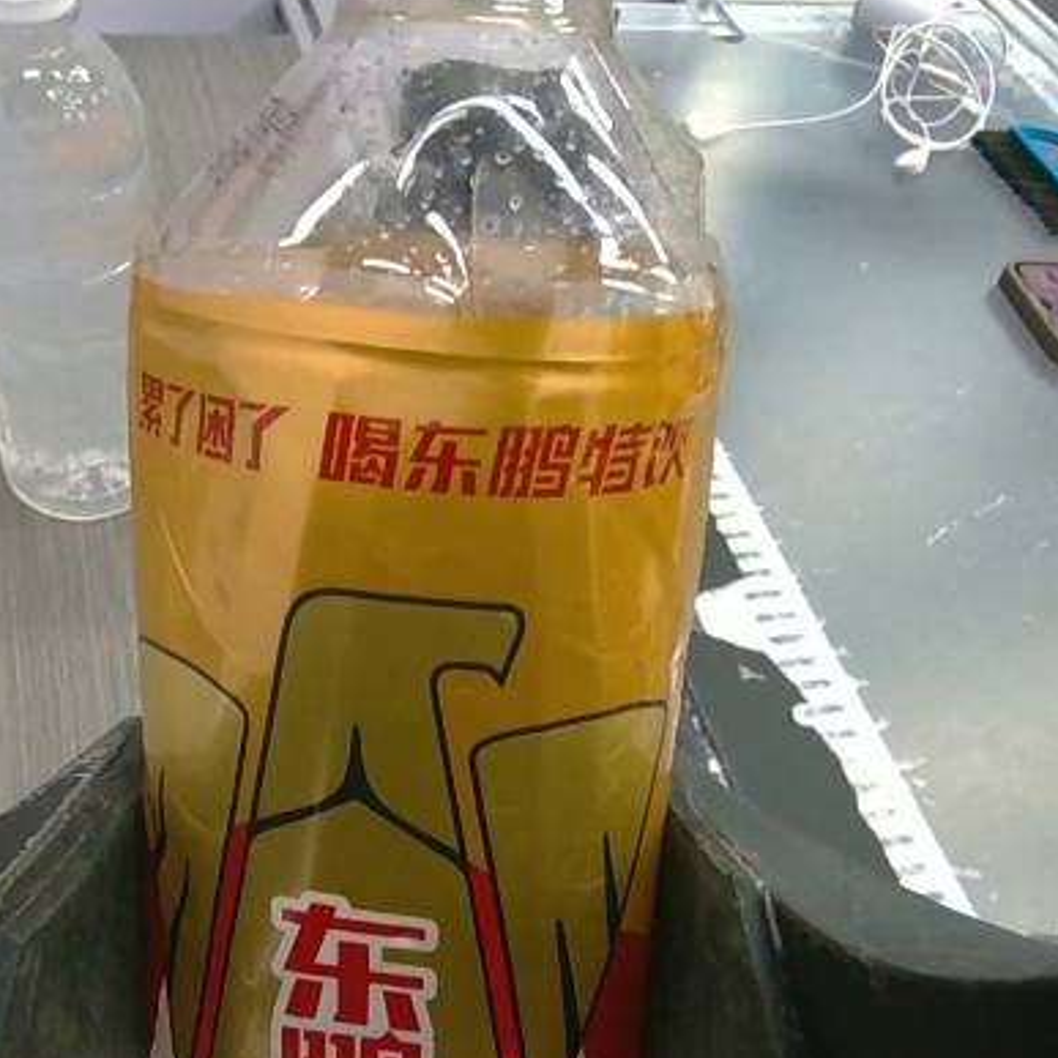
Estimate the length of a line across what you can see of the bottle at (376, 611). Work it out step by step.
Real span ~ 5.1 cm
Opposite edges: (139, 611), (689, 613)
Span in the image = sqrt((689 - 139)**2 + (613 - 611)**2) = 550 px
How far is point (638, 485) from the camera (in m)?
0.090
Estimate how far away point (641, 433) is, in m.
0.088
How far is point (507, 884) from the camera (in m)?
0.097
